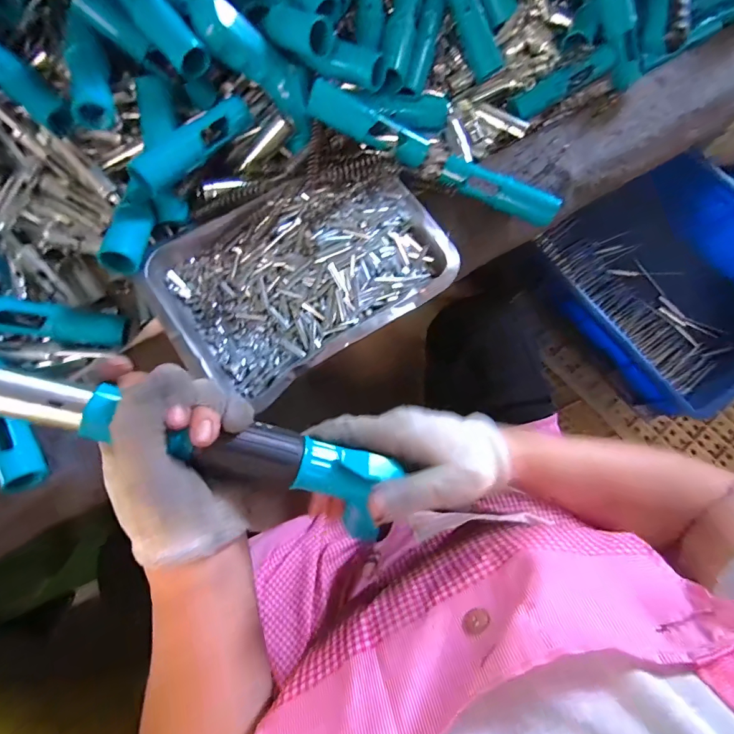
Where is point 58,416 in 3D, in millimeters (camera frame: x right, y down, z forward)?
(-157, 25, 198)

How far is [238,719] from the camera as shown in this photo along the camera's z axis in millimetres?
255

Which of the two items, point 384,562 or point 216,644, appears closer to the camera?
point 216,644

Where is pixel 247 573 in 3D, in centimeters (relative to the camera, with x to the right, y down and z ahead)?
(-8.0, 13.5, 26.4)

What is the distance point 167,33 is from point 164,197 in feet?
0.413

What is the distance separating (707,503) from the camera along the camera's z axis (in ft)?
1.000

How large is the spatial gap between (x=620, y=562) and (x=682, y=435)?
1.911 feet

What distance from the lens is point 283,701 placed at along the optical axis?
244mm

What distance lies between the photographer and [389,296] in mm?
357

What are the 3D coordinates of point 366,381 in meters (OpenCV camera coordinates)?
(-0.004, 0.031, 0.923)

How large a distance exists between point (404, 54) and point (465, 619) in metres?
0.470

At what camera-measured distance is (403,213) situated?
37.3cm

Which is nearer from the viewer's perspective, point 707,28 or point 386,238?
point 386,238

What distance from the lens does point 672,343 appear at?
70.2cm

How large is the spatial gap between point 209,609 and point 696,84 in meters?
0.712

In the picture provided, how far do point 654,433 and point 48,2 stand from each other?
0.955 m

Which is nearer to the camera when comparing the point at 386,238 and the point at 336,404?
the point at 386,238

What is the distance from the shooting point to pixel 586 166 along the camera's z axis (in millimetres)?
426

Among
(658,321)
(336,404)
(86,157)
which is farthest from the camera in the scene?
(336,404)

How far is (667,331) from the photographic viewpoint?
70.8 centimetres

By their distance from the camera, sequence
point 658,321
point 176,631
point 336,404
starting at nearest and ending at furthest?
point 176,631
point 658,321
point 336,404

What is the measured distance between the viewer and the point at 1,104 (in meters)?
0.325

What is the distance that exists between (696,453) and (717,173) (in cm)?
45.3
